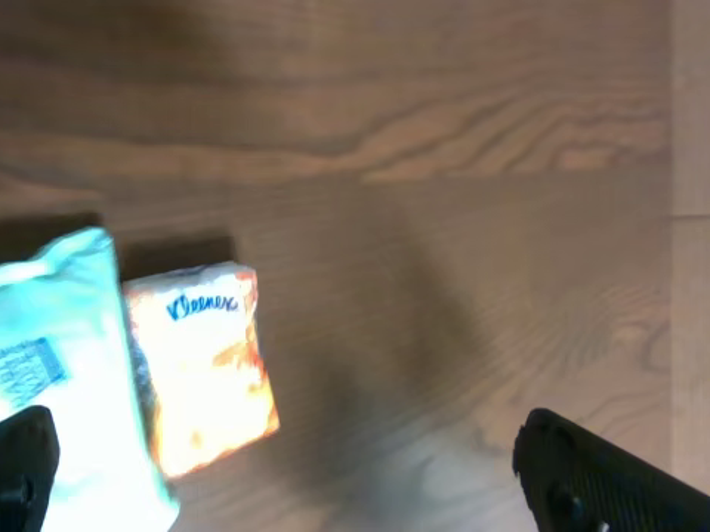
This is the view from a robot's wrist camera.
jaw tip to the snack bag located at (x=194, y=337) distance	8.7 centimetres
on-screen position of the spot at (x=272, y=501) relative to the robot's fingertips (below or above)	below
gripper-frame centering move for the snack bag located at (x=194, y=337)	3.2 centimetres left and 2.8 centimetres down
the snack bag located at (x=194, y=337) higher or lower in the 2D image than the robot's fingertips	higher
